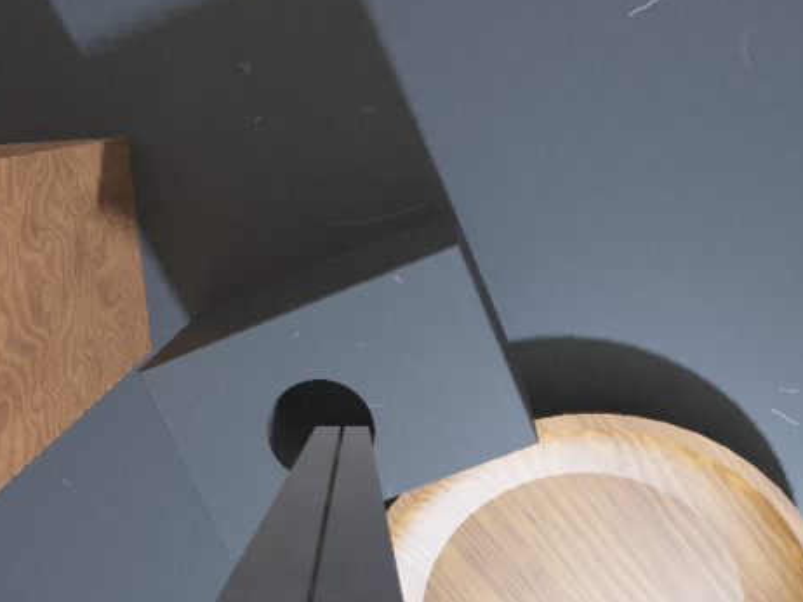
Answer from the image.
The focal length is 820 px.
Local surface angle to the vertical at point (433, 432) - 90 degrees
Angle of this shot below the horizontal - 75 degrees
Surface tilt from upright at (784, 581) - 65 degrees
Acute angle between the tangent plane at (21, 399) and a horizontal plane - 90 degrees
